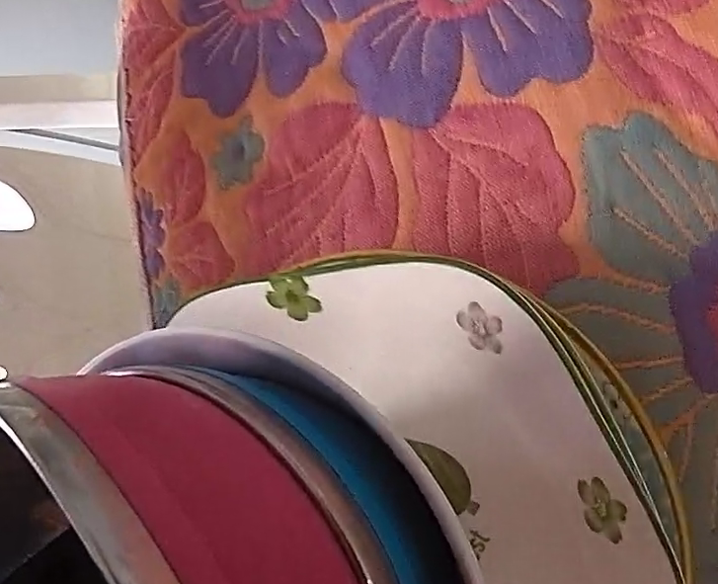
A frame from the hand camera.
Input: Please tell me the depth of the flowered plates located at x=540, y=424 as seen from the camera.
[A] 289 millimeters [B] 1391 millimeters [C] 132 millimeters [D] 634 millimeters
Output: [C]
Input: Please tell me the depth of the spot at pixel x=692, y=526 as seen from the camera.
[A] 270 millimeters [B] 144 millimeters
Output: [B]
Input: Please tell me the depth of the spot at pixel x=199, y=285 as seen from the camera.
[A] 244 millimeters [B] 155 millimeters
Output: [A]
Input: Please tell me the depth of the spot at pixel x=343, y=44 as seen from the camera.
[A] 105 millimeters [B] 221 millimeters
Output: [B]
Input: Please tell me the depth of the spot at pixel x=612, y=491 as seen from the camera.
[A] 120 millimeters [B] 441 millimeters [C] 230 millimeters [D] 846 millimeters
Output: [A]
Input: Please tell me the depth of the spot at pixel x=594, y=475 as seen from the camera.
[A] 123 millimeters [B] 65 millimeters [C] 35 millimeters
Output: [A]
